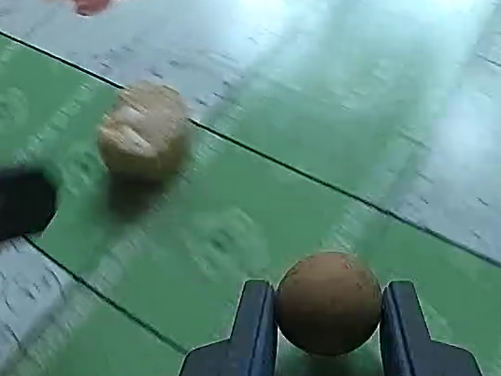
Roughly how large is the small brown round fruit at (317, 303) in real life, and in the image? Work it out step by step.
Actual size ≈ 2.2 cm
Endpoints: (275, 303), (379, 303)
Apparent size = 379 - 275 = 104 px
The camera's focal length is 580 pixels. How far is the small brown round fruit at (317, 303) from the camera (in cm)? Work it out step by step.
Depth = focal length · actual size / apparent size = 580 · 2.2 / 104 = 12.3 cm
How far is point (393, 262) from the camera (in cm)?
14.6
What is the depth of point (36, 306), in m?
0.141
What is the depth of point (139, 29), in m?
0.203
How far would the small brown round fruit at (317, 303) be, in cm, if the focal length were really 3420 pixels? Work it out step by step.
Depth = focal length · actual size / apparent size = 3420 · 2.2 / 104 = 72.3 cm
